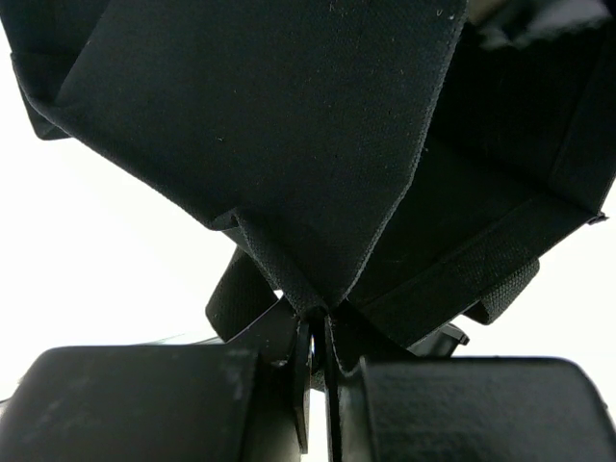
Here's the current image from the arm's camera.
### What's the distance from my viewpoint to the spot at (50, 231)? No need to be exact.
28 cm

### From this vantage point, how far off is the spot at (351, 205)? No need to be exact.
12 cm

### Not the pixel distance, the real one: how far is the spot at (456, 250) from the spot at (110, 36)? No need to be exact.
19 cm

